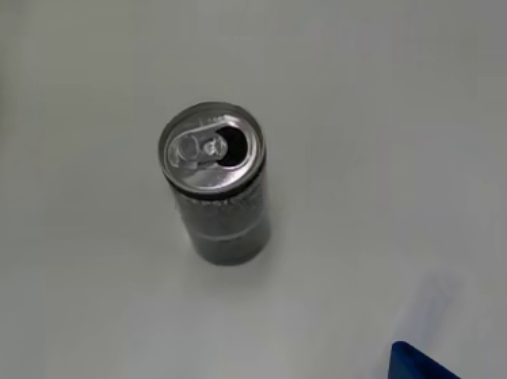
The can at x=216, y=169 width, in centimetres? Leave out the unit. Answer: 4.6
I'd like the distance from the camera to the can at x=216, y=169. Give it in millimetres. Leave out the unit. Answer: 254
